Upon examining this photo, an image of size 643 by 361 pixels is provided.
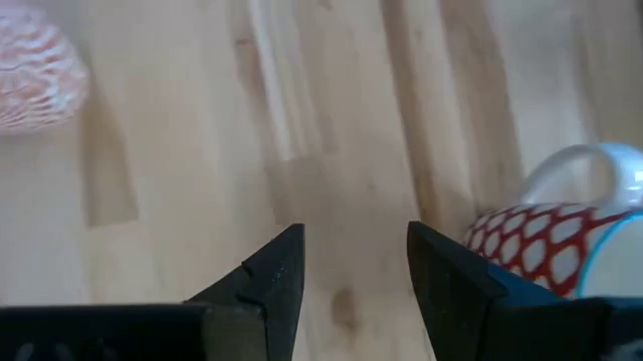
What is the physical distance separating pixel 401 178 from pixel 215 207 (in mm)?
127

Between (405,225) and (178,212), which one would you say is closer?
(178,212)

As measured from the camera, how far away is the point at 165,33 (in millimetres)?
207

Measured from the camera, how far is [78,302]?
20.1 centimetres

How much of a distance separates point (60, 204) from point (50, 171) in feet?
0.07

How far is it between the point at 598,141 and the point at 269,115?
0.25m

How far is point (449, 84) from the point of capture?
0.770 feet

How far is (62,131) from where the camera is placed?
0.20 metres

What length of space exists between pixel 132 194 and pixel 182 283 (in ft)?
0.21

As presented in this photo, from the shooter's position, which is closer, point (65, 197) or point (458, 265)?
point (458, 265)

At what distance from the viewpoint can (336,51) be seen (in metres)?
0.22

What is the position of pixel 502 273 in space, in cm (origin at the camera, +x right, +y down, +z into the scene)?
(3.8, 2.0, 7.1)

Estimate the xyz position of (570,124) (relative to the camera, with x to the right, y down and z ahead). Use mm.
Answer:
(186, -43, 248)

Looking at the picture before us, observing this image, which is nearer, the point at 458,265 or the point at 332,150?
the point at 458,265

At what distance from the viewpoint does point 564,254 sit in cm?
14.1

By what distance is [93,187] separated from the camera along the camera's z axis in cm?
20.1

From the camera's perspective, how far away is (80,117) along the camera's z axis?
20.0cm
